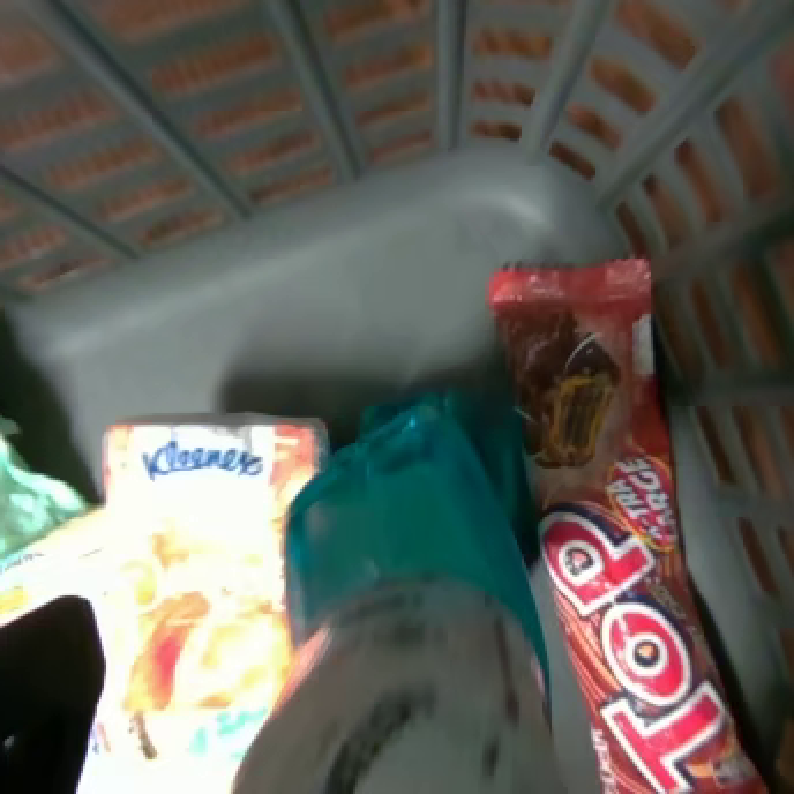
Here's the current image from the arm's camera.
### Suppose the image were accidentally flipped left-to-right. On which side of centre would the red-brown snack bag near (573, 312) then be, right or left?
A: right
B: left
B

### The red-brown snack bag near (573, 312) lands on which side, right or left, if the image is flipped side-to-side?
A: left
B: right
A

